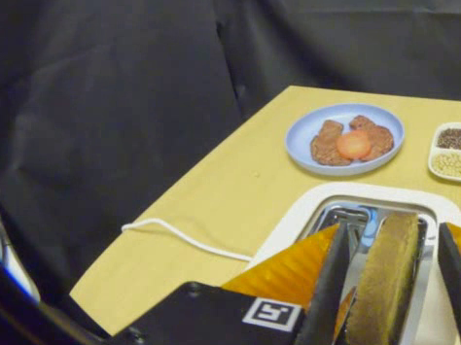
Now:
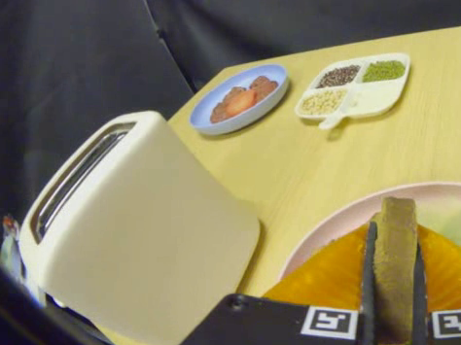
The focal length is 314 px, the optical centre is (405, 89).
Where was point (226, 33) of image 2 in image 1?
[293, 47]
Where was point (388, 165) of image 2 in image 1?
out of view
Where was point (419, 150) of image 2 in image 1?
out of view
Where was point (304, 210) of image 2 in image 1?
out of view
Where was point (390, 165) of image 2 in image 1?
out of view
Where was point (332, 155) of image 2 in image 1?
out of view
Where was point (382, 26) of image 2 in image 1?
out of view
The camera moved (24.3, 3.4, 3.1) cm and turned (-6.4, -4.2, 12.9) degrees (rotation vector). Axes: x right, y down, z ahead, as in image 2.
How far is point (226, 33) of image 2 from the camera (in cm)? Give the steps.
Match in image 1: (293, 47)
Lens distortion: too large to triangulate
Depth ≈ 76.7 cm
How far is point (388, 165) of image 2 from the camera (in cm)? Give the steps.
Match in image 1: out of view, so can't triangulate
Depth ≈ 30.8 cm
